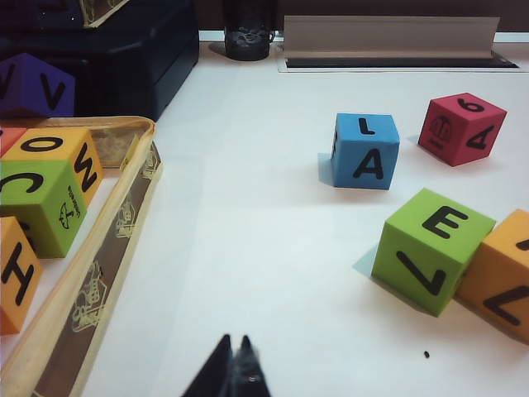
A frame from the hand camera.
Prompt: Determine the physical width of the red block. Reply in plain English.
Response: The true width of the red block is 0.072 meters.

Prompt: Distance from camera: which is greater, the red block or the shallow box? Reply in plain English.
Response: Comparing the red block with the shallow box, the object at greater depth is the red block.

